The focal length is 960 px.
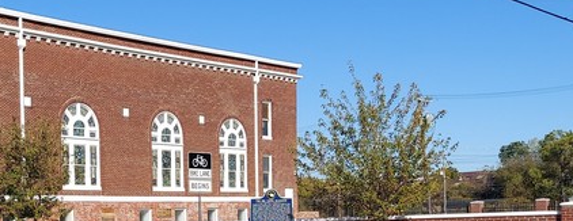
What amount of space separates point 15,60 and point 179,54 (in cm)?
1115

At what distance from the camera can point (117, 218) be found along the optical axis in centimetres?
4624

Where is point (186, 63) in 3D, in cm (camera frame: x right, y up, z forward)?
(-539, 257, 5148)

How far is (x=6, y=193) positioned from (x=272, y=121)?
25696 mm

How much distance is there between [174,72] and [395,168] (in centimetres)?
2825

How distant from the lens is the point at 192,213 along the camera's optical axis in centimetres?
5099

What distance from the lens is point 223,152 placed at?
177 feet

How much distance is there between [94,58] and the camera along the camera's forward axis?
152ft

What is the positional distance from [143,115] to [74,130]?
479cm

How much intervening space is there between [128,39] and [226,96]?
8091 mm

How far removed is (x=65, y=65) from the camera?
4458 cm

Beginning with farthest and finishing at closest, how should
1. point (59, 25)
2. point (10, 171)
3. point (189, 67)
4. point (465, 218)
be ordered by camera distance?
point (189, 67) → point (59, 25) → point (10, 171) → point (465, 218)

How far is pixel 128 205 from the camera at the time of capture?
4705 cm

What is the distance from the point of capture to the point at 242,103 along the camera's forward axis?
54909 mm

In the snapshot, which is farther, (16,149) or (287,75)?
(287,75)

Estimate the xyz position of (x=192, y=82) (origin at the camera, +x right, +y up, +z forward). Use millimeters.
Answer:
(-5132, 1557, 51898)

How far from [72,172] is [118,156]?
10.8 ft

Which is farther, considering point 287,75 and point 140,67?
point 287,75

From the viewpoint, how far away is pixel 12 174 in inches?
1284

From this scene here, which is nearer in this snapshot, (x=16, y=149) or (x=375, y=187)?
(x=375, y=187)

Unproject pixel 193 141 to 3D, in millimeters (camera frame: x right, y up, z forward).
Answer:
(-5035, -1693, 51644)

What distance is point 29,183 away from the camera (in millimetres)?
33068

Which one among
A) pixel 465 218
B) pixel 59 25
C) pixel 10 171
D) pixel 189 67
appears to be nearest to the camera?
pixel 465 218
